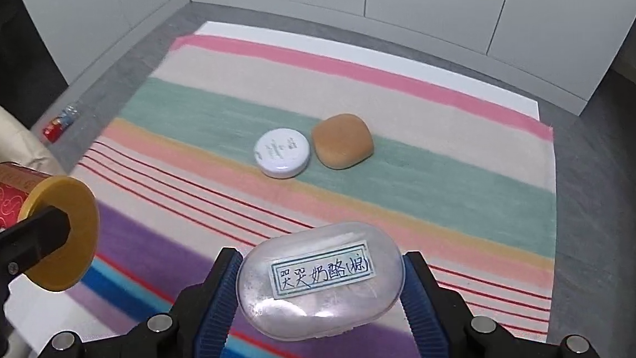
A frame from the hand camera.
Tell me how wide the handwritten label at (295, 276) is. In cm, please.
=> 1.2 cm
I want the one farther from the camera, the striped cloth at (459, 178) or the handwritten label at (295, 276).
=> The striped cloth
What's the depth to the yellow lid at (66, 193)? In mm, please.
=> 128 mm
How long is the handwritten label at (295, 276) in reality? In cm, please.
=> 3.4 cm
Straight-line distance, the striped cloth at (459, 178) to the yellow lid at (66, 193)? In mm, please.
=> 347 mm
